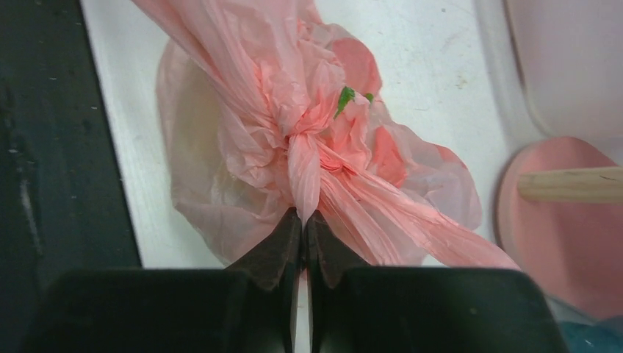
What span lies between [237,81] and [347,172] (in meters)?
0.064

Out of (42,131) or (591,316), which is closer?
(42,131)

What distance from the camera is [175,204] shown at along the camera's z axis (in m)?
0.256

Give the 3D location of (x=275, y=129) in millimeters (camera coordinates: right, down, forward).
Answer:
(-15, -21, 141)

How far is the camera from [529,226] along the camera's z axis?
1.093 feet

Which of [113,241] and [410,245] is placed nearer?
[410,245]

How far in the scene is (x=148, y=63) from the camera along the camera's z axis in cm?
26.3

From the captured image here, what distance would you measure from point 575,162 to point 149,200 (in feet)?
1.463

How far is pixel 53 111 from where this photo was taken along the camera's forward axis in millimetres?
241

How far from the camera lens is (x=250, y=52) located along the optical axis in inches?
5.57

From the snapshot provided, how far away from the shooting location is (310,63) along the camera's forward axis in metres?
0.153

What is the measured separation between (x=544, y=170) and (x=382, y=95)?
0.197 meters

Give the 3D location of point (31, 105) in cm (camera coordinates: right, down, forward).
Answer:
(-20.9, -5.3, 23.7)

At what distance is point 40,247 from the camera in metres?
0.232

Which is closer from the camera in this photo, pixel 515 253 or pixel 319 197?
pixel 319 197

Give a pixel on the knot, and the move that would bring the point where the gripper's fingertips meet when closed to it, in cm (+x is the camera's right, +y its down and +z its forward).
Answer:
(303,136), offset (0.0, -3.5, -1.2)

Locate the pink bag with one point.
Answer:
(220, 176)

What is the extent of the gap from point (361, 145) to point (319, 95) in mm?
39

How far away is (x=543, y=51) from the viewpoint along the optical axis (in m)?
0.340
